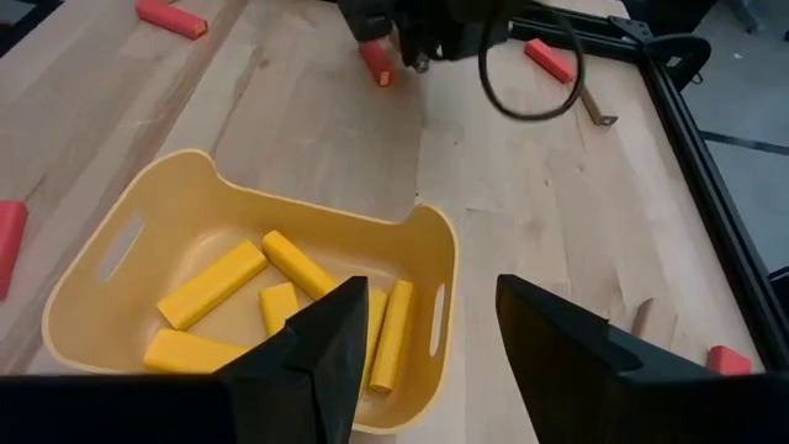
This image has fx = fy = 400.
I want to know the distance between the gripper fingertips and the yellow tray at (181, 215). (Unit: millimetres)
roughly 234 mm
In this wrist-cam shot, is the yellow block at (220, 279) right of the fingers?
no
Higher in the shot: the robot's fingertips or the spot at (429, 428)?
the robot's fingertips
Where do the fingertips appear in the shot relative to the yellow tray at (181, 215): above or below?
below
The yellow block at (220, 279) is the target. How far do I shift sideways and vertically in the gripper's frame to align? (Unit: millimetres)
left: 133 mm and down: 77 mm
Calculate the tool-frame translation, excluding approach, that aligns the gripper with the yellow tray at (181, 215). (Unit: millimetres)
left: 161 mm and down: 36 mm
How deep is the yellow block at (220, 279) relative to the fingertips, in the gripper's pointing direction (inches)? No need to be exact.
roughly 6 in
